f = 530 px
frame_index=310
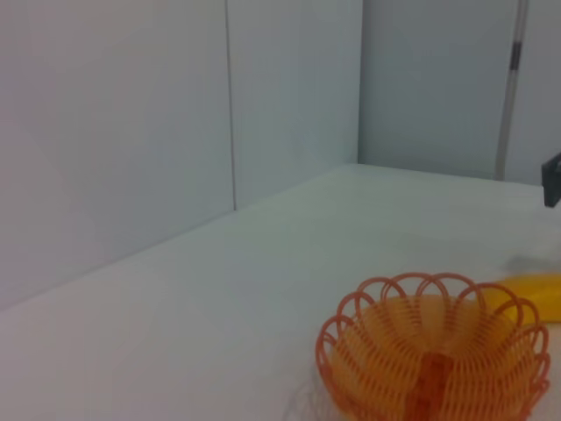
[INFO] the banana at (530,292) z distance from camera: 0.41 m
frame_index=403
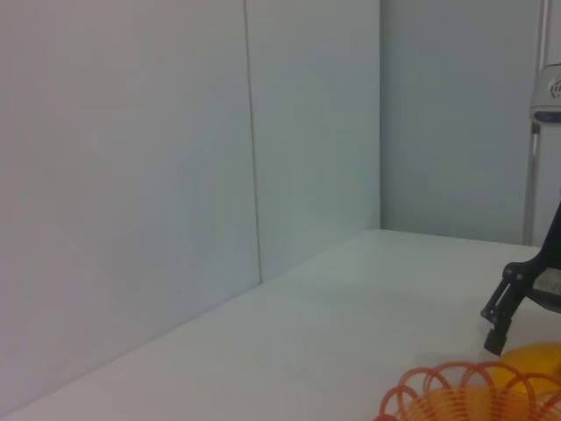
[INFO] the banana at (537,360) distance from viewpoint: 0.45 m
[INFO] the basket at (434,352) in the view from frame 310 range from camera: 0.37 m
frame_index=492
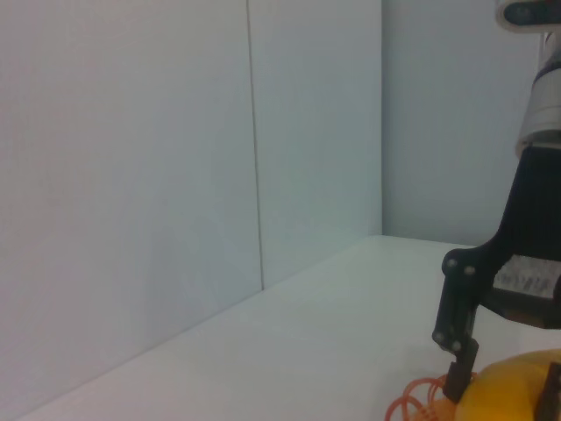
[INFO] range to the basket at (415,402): 0.36 m
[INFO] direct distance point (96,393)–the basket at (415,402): 0.27 m
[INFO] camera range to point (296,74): 0.70 m
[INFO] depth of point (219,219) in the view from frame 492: 0.61 m
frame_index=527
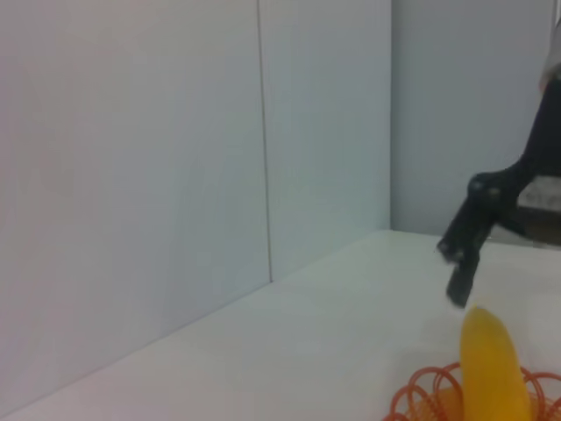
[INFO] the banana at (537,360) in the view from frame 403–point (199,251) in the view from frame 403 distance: 0.34 m
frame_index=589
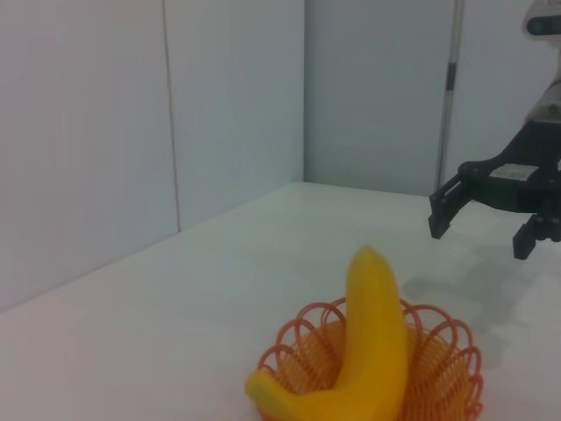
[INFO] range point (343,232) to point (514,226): 0.23 m
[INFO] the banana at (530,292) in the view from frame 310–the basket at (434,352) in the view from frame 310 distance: 0.10 m
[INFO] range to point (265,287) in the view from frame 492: 0.70 m
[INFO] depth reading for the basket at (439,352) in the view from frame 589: 0.36 m
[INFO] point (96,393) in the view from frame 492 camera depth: 0.47 m
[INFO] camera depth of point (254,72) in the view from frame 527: 0.62 m
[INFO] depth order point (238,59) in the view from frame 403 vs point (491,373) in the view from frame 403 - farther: point (238,59) in the view from frame 403
